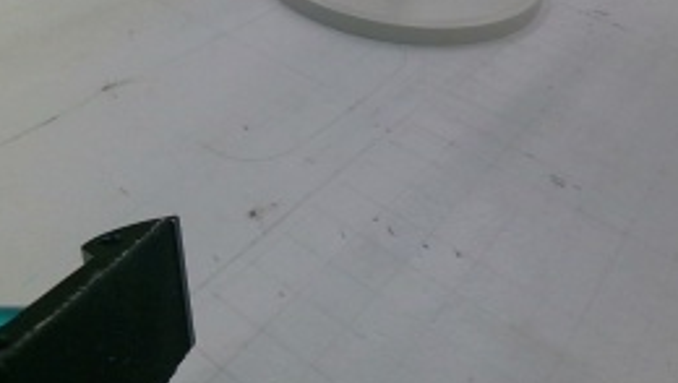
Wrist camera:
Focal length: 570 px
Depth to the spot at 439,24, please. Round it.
14 in
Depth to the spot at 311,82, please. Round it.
13 in
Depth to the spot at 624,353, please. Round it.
8 in
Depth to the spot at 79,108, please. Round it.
12 in
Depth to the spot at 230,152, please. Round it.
11 in
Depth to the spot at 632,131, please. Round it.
12 in
